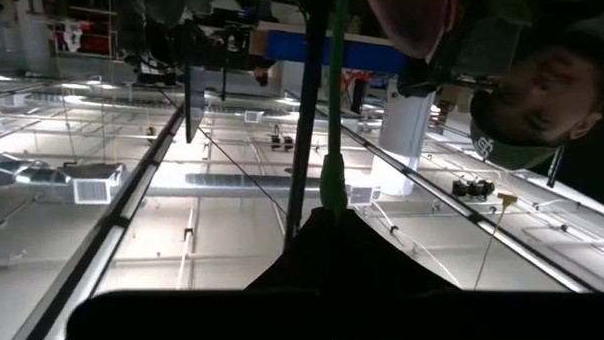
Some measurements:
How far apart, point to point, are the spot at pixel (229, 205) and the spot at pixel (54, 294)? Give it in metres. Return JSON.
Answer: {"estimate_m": 2.416}
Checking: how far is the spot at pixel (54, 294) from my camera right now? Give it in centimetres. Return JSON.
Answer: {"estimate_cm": 149.4}
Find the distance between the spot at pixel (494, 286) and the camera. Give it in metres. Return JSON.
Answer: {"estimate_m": 3.002}
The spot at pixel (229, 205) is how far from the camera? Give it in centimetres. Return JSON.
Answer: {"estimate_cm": 388.8}
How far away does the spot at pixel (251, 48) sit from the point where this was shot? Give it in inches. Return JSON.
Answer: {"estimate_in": 108.1}
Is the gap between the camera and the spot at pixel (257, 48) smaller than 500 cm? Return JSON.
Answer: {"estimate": true}
